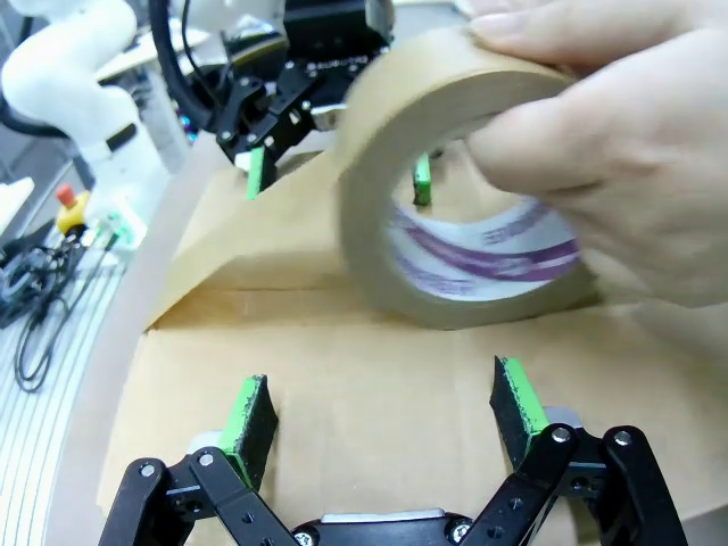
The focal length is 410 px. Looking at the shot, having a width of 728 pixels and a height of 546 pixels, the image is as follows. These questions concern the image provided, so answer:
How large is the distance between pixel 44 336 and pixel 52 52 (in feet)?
1.45

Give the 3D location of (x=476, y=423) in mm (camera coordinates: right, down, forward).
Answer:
(39, 50, 135)

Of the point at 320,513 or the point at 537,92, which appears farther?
the point at 320,513

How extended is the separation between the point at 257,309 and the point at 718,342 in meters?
0.21

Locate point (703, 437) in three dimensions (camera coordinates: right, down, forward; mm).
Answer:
(127, 59, 109)

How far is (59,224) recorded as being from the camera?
2.165 ft

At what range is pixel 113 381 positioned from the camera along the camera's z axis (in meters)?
0.30

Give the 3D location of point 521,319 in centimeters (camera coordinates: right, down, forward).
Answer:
(6.4, 1.6, 16.2)

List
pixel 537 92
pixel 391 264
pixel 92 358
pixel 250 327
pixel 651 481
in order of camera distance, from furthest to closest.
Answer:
pixel 92 358, pixel 250 327, pixel 391 264, pixel 537 92, pixel 651 481

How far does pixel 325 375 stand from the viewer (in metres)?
0.16

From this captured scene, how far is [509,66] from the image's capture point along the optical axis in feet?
0.29

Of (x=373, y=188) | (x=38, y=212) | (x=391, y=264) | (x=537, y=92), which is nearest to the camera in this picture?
(x=537, y=92)

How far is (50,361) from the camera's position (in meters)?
0.50

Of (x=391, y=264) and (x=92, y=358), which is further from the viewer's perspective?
(x=92, y=358)

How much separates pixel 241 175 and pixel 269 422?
18.3 cm

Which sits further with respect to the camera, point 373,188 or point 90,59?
point 90,59

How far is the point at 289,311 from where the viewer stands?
0.596ft

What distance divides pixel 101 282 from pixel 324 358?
23.38 inches

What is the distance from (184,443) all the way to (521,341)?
13.9cm

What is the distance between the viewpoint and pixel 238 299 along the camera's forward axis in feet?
0.62

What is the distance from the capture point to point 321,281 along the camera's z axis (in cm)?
18.1

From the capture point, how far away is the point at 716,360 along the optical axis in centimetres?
12.8

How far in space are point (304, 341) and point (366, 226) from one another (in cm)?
6.7
